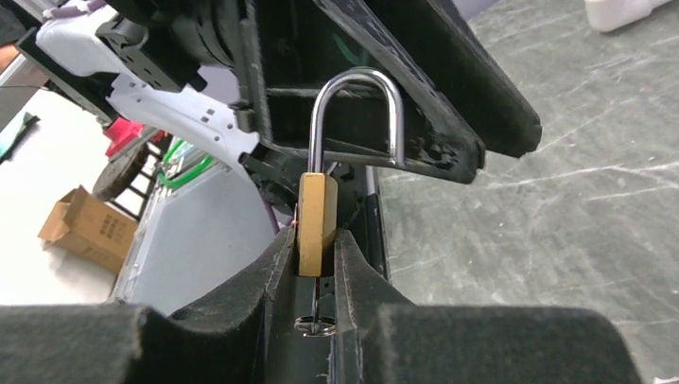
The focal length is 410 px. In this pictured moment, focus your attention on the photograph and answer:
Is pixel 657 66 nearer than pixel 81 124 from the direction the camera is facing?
Yes

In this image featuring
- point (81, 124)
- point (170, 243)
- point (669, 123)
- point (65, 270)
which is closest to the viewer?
point (669, 123)

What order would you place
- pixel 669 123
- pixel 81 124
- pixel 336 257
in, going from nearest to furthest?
pixel 336 257 → pixel 669 123 → pixel 81 124

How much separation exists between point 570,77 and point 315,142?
39.2 cm

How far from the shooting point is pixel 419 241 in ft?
1.378

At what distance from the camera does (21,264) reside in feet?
7.438

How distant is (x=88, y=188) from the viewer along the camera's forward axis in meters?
2.719

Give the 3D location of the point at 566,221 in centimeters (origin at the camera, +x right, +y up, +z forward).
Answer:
(18.8, -2.5, 34.1)

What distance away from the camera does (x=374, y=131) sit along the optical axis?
14.5 centimetres

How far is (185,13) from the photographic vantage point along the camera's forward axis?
0.215 meters

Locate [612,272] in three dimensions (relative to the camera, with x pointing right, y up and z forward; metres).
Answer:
(0.198, -0.059, 0.300)

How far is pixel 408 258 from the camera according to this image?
416 mm

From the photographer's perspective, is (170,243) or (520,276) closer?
(520,276)

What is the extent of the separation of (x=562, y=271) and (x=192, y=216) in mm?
632

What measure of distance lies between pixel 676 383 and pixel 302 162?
0.316 meters

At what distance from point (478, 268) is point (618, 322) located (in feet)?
0.357

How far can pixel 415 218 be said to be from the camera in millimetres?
440

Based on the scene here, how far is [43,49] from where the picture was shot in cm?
40.0

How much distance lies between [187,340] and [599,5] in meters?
0.489

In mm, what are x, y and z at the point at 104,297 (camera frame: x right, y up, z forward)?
(-1487, -667, 2562)

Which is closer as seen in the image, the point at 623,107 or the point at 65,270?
the point at 623,107

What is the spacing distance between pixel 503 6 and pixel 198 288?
1.958ft

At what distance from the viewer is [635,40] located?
1.323 feet
